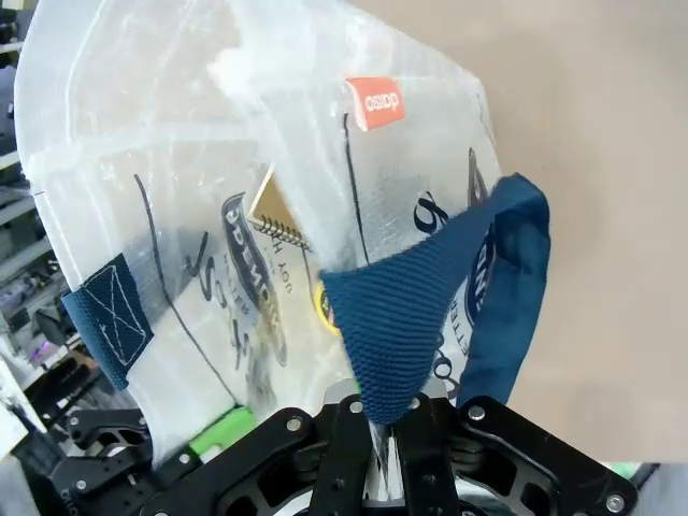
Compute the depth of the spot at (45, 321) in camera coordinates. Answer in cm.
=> 203.7cm.
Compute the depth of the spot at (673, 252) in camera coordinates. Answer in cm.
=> 28.5cm.
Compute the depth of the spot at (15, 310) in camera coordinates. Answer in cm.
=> 183.7cm.
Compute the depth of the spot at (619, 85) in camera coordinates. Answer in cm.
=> 25.1cm.
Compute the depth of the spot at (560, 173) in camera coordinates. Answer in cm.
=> 30.0cm.
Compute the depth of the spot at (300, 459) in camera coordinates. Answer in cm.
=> 9.4cm.
